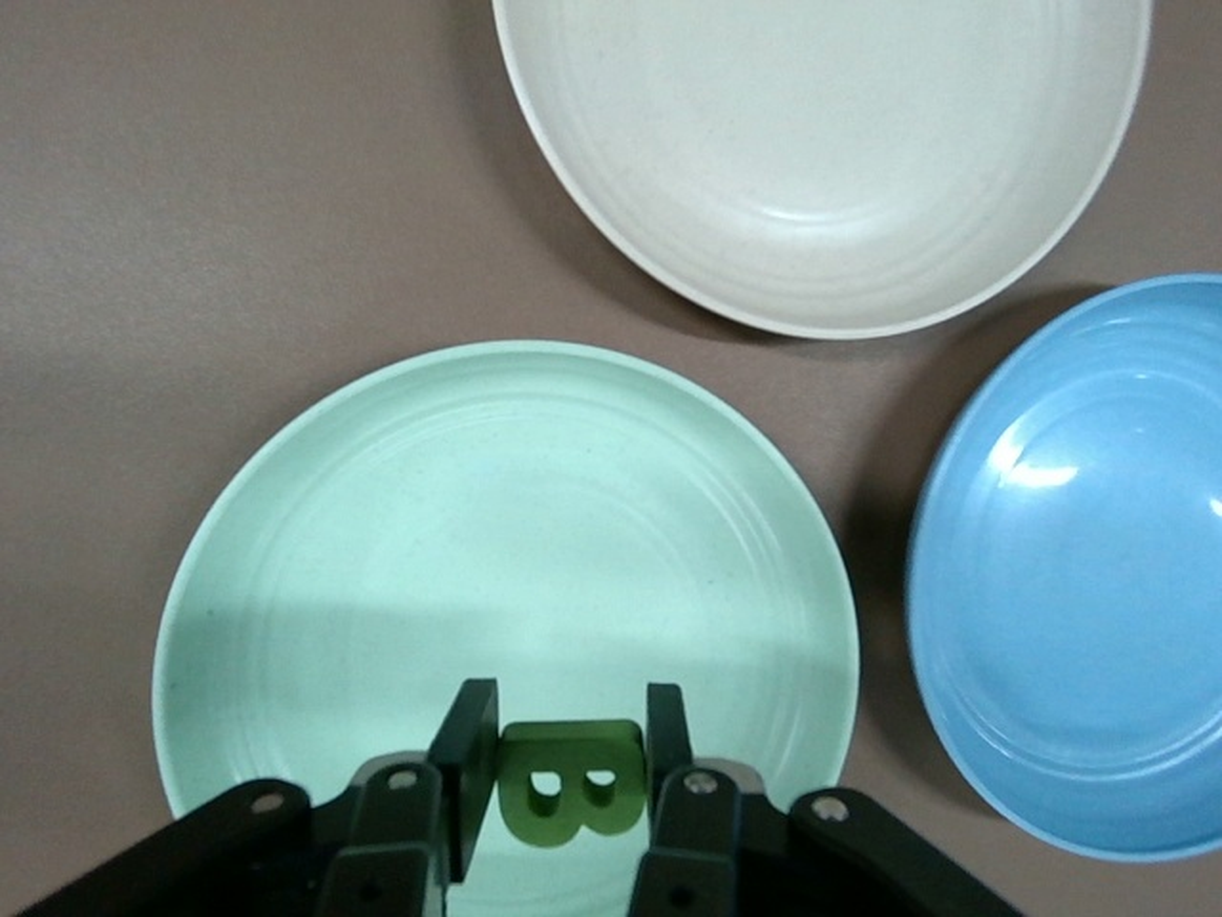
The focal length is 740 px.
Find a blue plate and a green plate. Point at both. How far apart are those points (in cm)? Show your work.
Blue plate: at (1066, 558), depth ~ 25.7 cm
Green plate: at (545, 516), depth ~ 22.5 cm
Gap in the image plane ~ 18.0 cm
Depth gap = 25.7 - 22.5 = 3.2 cm
Distance = sqrt(gap in the image plane**2 + depth gap**2) = sqrt(18.0**2 + 3.2**2) = 18.3 cm
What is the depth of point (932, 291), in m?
0.23
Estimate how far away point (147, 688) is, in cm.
21.7
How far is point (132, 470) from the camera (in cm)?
21.1
